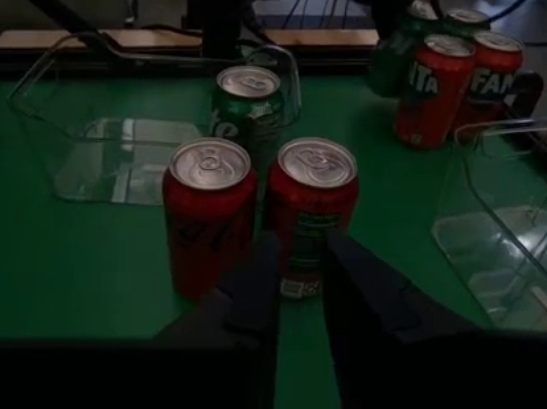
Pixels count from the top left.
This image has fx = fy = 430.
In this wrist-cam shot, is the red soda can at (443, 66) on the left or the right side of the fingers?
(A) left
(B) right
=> B
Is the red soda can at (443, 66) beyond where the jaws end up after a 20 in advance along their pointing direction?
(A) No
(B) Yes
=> A
